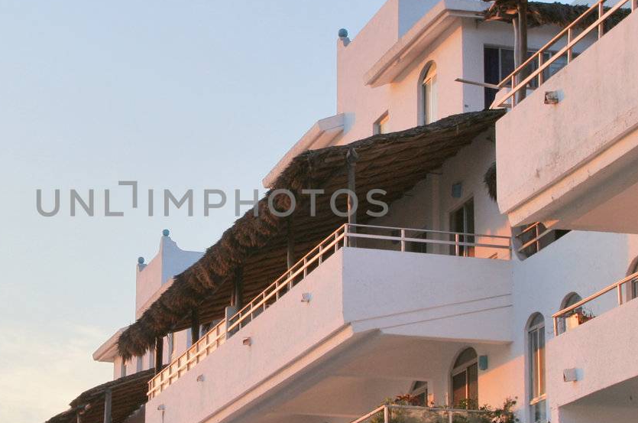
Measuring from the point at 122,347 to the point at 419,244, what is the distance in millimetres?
11300

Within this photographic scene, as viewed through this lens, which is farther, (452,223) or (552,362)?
(452,223)

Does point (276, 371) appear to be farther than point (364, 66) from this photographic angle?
No

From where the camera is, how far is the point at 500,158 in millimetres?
19240

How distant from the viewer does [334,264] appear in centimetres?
2433

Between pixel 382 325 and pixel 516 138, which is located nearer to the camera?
pixel 516 138

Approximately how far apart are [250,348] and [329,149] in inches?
220

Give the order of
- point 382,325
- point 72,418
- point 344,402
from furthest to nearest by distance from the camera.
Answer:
point 72,418 > point 344,402 > point 382,325

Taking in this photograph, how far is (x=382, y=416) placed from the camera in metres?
24.2

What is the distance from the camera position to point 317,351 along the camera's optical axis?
25.7 metres

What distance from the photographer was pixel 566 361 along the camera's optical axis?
59.5 feet

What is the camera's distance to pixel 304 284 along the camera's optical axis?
25.8 meters

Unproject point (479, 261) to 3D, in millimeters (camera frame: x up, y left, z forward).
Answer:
(-738, -2379, 24673)

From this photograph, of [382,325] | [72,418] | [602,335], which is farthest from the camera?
[72,418]

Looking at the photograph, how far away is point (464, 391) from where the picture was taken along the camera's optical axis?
85.8 ft

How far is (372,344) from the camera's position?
24.9 m

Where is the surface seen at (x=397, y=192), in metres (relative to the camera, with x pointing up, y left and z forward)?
(0.33, -1.36, 28.59)

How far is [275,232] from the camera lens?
90.8ft

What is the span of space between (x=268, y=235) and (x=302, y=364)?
2.60 meters

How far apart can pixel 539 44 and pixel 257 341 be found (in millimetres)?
7185

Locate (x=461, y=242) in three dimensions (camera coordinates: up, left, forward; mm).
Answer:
(-472, -2137, 24999)

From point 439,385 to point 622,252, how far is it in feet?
19.5

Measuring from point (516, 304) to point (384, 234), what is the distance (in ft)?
19.5
